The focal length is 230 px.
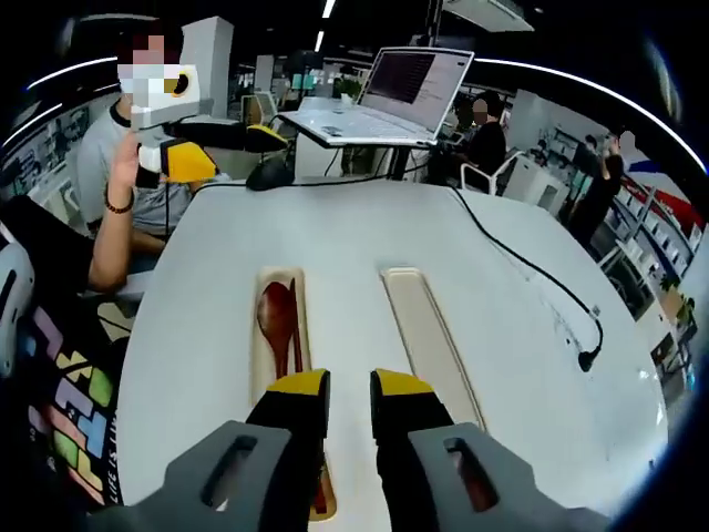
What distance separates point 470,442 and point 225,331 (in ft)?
0.726

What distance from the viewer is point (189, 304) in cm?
21.3

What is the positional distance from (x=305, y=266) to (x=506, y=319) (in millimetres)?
277

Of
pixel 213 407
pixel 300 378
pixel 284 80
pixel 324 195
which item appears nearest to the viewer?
pixel 300 378

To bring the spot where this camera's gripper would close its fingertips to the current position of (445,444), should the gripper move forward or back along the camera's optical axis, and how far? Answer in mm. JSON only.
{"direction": "back", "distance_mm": 81}

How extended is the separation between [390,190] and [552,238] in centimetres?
51.6

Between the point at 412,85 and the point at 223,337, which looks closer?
the point at 223,337

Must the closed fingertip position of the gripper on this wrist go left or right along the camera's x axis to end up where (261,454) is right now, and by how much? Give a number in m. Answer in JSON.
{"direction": "left", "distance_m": 0.036}

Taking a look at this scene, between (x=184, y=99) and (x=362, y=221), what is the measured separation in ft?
1.025

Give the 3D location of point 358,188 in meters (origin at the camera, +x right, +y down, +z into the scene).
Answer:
(0.014, -0.156, 0.460)

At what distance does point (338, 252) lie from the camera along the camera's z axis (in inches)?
12.20

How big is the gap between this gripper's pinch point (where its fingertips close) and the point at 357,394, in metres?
0.076

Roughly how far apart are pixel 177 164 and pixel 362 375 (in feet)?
0.736

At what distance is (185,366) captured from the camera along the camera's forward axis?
163 mm

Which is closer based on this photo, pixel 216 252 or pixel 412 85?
pixel 216 252

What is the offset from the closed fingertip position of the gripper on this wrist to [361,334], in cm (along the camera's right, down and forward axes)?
(-0.1, 1.3, 9.7)

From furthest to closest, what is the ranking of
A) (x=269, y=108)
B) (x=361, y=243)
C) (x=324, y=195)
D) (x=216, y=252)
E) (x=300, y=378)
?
(x=269, y=108) > (x=324, y=195) > (x=361, y=243) > (x=216, y=252) > (x=300, y=378)

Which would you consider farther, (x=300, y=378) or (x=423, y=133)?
(x=423, y=133)

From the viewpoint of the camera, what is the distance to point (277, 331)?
0.207 metres

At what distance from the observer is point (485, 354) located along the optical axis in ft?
0.722

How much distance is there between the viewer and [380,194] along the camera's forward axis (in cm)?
45.6

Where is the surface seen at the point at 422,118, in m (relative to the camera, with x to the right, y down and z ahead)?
(0.157, -0.327, 0.427)

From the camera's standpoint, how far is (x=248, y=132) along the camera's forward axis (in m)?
0.190

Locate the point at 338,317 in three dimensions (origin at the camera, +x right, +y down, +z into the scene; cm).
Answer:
(-1.4, 5.3, 23.5)

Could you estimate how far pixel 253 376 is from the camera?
17.4cm

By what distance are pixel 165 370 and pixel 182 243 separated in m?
0.197

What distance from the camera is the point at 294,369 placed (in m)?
0.186
